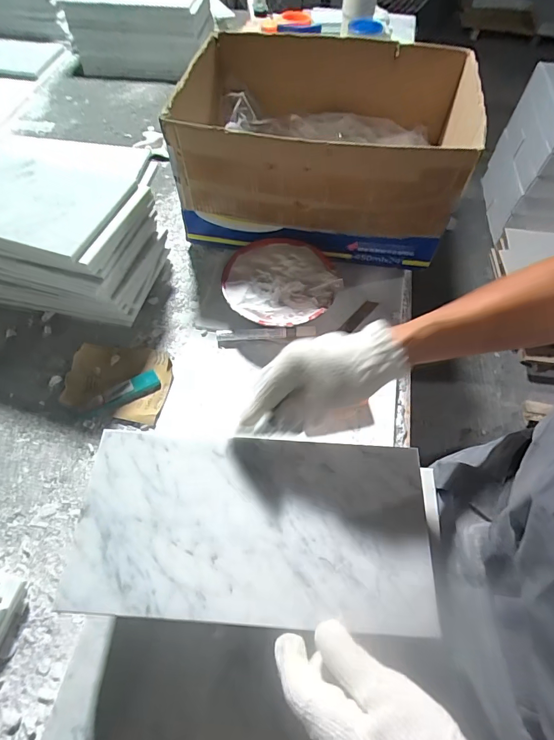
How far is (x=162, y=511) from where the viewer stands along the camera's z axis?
13.60 inches

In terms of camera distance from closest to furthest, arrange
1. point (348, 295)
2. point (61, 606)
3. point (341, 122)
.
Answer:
1. point (61, 606)
2. point (348, 295)
3. point (341, 122)

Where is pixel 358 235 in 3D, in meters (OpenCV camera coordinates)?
(0.124, -0.204, 0.595)

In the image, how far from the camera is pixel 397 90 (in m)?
0.714

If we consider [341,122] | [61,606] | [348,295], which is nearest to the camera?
[61,606]

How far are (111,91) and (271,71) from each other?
58.4 centimetres

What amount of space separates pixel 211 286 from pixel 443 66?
22.20 inches

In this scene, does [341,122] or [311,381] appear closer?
[311,381]

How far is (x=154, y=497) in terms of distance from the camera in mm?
352

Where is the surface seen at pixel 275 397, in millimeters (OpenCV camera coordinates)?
(-1, 24, 339)

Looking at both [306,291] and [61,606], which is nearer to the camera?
[61,606]

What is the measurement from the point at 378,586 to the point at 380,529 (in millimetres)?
44

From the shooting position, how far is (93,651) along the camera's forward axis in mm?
392

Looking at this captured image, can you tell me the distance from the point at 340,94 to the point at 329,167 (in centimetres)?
32.9

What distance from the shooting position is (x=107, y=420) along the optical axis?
52.2 centimetres

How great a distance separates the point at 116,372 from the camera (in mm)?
574

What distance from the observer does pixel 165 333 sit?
59.8 centimetres

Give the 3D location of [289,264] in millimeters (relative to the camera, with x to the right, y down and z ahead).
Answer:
(18, -157, 582)

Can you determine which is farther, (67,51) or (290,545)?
(67,51)

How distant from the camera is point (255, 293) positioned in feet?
1.826

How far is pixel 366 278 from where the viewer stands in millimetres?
645

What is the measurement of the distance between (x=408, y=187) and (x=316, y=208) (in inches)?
4.89

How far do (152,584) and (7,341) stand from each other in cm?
44.7
